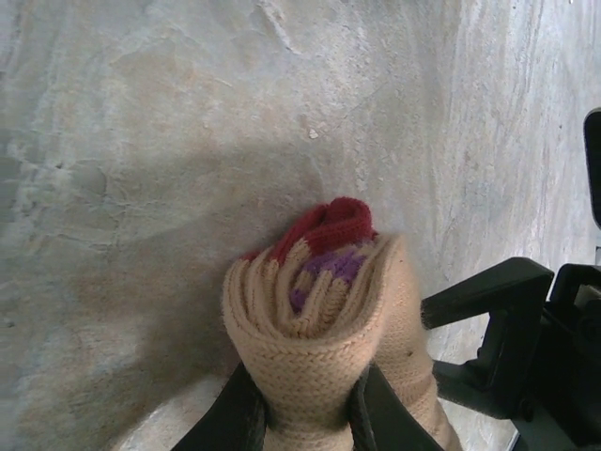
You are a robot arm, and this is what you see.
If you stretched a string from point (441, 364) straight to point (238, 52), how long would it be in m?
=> Best guess: 0.140 m.
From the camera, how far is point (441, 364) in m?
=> Estimated at 0.153 m.
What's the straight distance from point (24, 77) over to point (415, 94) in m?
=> Estimated: 0.137 m.
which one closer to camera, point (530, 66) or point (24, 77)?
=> Point (24, 77) is nearer the lens.
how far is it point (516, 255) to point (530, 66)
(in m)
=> Estimated: 0.132 m.
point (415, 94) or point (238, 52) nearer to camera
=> I'd say point (238, 52).
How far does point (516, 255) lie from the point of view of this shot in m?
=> It's about 0.269 m away.
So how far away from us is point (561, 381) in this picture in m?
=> I'd estimate 0.137 m.
